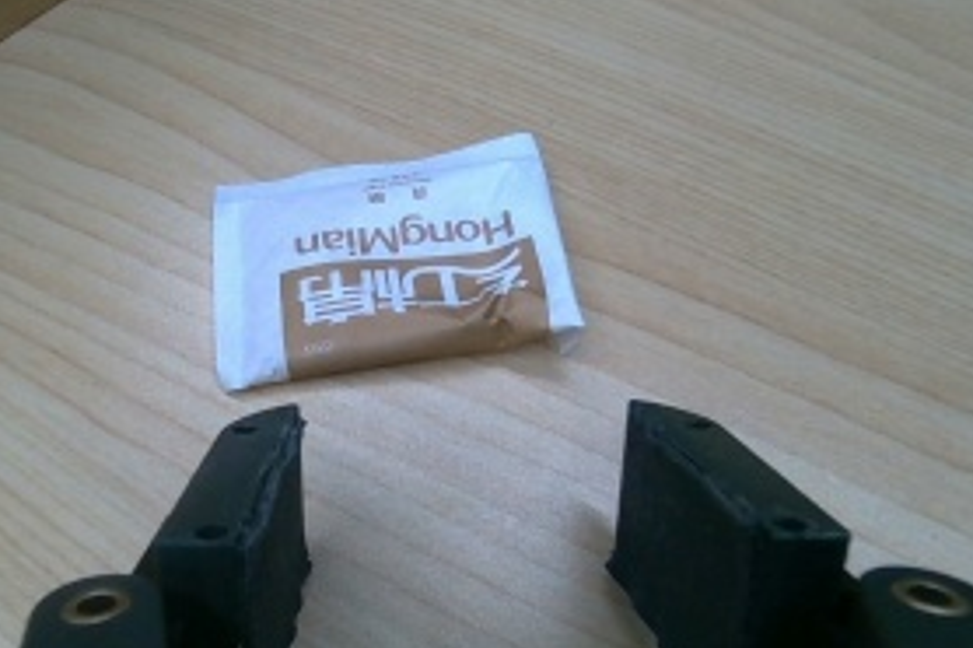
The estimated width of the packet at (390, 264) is 6 cm.
